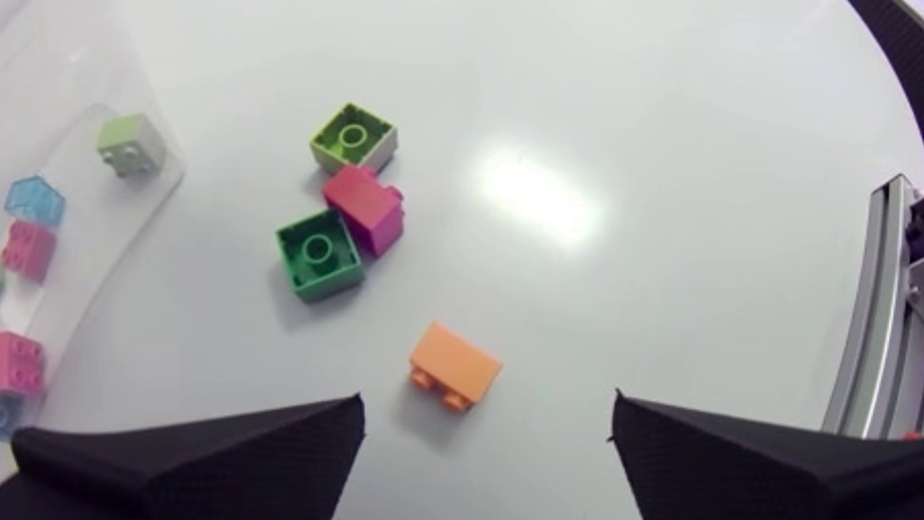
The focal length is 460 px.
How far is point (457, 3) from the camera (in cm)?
27.8
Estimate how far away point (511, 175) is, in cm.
23.8
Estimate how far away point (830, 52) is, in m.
0.340
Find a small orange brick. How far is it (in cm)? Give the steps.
Pixel: (455, 365)
Edge pixels: (416, 346), (485, 392)
Apparent size = √((485 − 416)² + (392 − 346)²) = 83 px
Physical size ≈ 3.1 cm
Depth = focal length × physical size / apparent size = 460 × 3.1 / 83 = 17.2 cm
